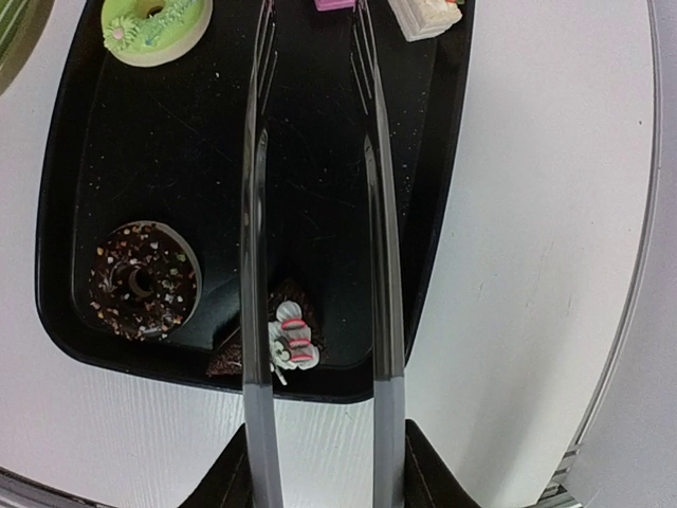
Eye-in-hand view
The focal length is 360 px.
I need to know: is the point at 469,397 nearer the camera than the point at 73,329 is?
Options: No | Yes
No

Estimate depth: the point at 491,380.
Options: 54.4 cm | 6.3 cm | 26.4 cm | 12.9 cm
26.4 cm

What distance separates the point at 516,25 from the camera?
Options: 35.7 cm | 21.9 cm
21.9 cm

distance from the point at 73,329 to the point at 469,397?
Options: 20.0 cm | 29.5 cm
29.5 cm

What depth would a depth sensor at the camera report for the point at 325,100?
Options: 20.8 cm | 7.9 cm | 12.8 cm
20.8 cm

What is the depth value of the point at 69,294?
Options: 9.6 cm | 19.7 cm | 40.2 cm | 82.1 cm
19.7 cm

